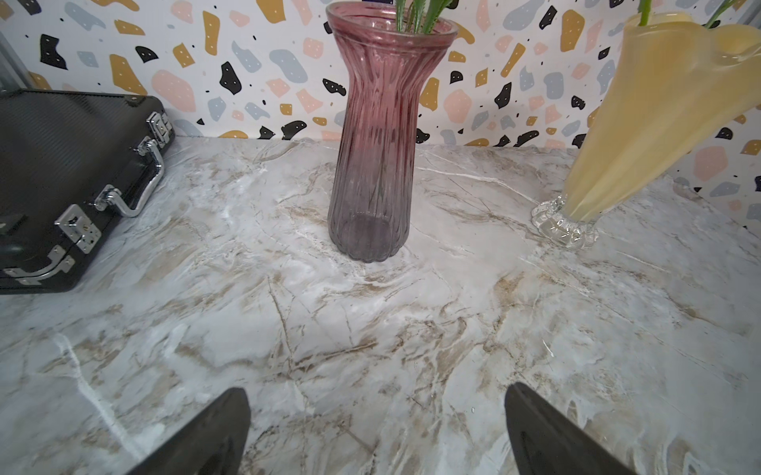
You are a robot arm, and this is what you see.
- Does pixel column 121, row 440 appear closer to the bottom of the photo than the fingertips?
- Yep.
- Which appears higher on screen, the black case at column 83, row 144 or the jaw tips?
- The black case at column 83, row 144.
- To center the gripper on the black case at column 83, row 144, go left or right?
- Left.
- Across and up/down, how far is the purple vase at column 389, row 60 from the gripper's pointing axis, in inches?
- Right: 0.4 in and up: 4.5 in.
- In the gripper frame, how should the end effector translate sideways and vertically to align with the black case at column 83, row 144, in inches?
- Left: 13.5 in and up: 1.9 in.
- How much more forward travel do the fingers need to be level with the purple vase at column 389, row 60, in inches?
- Approximately 6.3 in.
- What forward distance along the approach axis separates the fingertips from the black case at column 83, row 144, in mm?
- Approximately 268 mm.
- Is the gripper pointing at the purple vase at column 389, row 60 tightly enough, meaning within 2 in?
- Nope.
